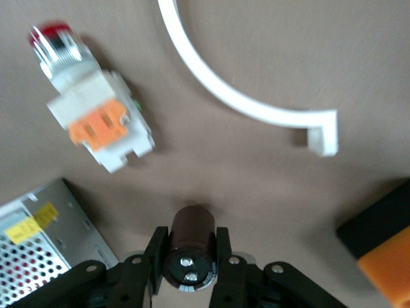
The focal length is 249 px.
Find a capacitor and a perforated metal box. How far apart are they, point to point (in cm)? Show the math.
Capacitor: pixel (191, 247), depth ≈ 12.9 cm
Perforated metal box: pixel (45, 247), depth ≈ 14.4 cm
Difference across the image ≈ 8.6 cm
Depth difference = 14.4 − 12.9 = 1.5 cm
Straight-line distance = √(difference across the image² + depth difference²) = √(8.6² + 1.5²) = 8.7 cm
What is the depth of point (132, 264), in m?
0.115
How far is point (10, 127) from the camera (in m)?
0.164
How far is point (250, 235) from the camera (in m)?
0.185
